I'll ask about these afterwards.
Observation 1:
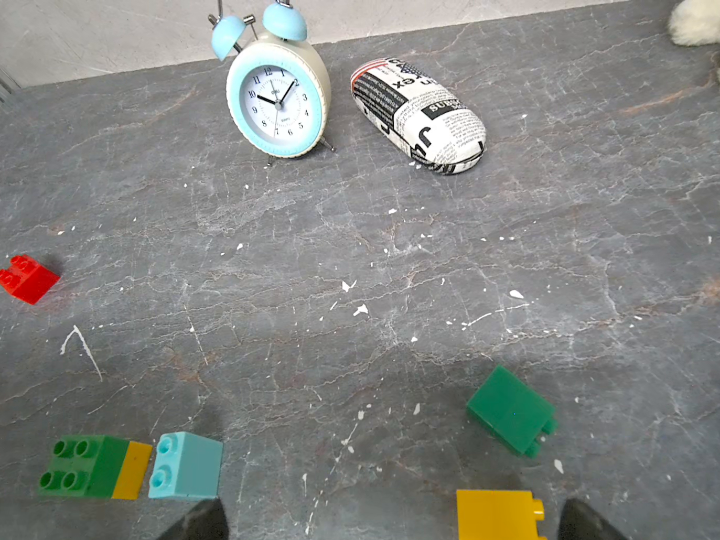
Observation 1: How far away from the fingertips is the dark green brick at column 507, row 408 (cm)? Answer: 12.3 centimeters
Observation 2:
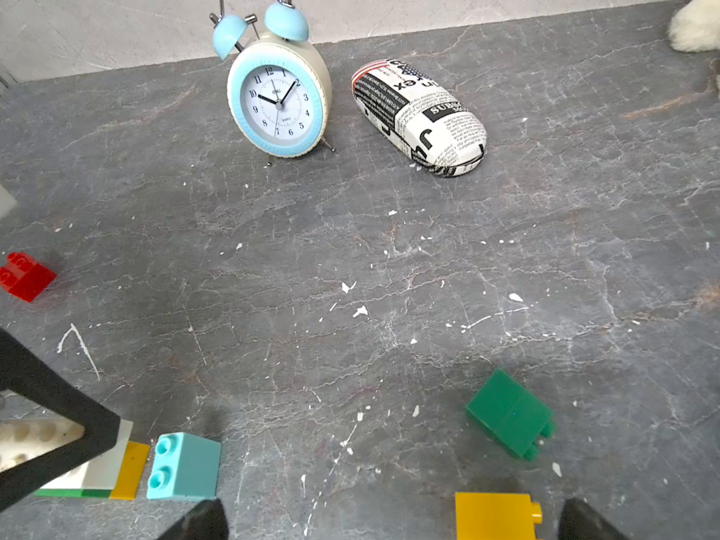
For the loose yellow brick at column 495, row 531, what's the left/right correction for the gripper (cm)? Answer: 4.9 centimeters to the right
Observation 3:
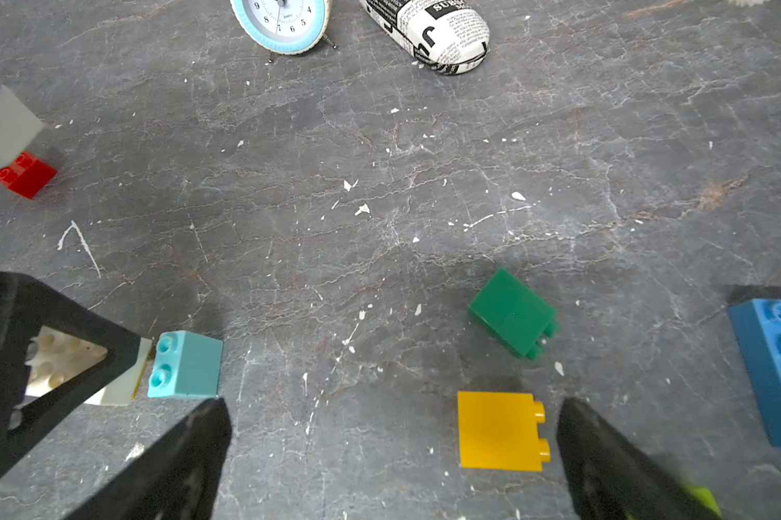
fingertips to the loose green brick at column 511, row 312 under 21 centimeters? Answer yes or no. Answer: yes
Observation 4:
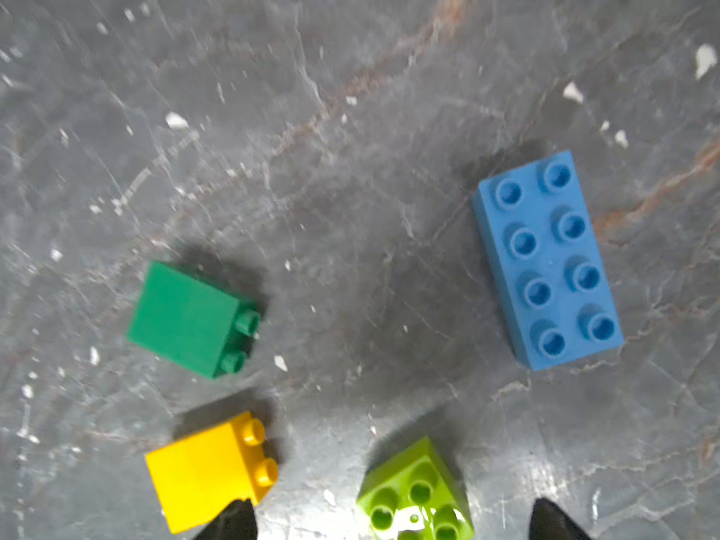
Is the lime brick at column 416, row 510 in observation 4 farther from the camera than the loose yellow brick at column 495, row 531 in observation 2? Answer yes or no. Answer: no
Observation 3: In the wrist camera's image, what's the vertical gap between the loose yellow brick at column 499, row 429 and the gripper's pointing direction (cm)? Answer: 8.0 centimeters down
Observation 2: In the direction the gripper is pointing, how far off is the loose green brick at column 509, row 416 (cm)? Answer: 9.3 centimeters
